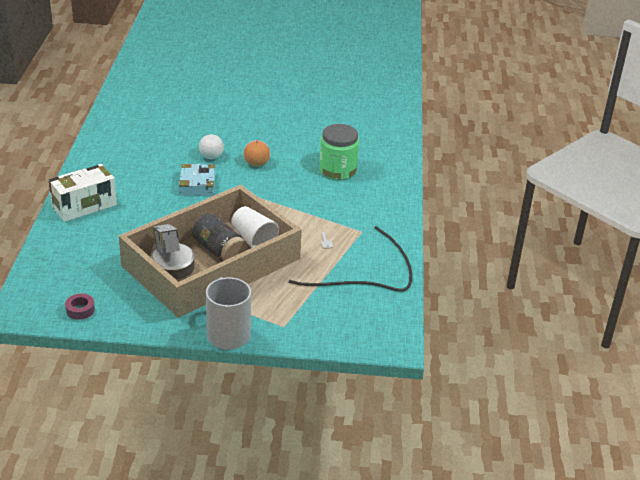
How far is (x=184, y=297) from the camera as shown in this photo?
6.507 feet

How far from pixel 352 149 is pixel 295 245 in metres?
0.336

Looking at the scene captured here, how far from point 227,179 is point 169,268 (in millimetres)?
385

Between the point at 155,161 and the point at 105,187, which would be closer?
the point at 105,187

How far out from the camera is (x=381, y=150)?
2.513 metres

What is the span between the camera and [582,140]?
3438 mm

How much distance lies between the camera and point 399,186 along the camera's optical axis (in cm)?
239.4

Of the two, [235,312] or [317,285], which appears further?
[317,285]

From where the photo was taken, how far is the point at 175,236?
6.737 ft

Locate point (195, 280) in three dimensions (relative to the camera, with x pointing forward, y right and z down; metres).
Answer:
(1.981, -0.233, 0.076)

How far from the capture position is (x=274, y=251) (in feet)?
6.874

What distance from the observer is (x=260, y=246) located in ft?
6.781

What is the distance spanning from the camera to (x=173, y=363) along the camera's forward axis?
3181 millimetres

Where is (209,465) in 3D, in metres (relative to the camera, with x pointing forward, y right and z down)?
(2.871, -0.299, 0.611)

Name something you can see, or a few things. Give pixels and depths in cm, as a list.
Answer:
- jar (339, 151): 235.2 cm
- cup (254, 226): 209.6 cm

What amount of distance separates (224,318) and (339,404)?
1250 mm

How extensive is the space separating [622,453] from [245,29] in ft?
5.241

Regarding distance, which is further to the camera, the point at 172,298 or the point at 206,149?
the point at 206,149
